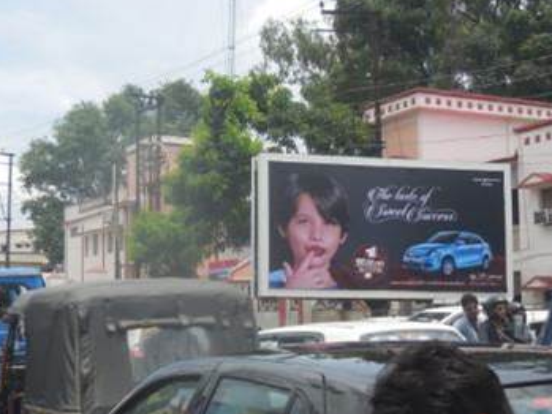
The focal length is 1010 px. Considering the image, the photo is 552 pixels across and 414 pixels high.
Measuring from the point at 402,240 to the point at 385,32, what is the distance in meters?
16.9

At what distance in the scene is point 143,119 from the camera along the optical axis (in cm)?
6458

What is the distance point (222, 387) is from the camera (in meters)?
3.65

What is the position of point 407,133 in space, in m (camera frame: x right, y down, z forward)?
(4.09, -2.30, 32.60)

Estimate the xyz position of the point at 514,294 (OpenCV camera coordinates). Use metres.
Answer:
(6.69, 2.49, 29.32)

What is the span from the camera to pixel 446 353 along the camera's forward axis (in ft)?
6.13

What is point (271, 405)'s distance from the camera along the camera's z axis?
333cm

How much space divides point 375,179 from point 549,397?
2078cm

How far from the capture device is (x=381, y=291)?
23716 millimetres

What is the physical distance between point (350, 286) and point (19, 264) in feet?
145

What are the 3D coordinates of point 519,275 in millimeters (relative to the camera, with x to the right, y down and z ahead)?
(6960, 1995, 29949)

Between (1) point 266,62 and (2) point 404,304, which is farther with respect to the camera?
(1) point 266,62

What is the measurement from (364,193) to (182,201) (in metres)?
10.3

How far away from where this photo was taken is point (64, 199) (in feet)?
215

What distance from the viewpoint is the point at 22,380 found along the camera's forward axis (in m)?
9.62

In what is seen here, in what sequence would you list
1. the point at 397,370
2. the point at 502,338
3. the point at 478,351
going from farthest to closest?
the point at 502,338, the point at 478,351, the point at 397,370

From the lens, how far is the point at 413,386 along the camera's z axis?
178cm

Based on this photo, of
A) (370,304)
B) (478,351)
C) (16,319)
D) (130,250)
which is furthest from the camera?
(130,250)

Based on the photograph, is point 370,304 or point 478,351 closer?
point 478,351

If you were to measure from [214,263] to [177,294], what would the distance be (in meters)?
32.3

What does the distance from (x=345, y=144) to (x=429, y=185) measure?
885 centimetres

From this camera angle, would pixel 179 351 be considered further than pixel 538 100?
No

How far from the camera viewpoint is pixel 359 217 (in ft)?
77.5
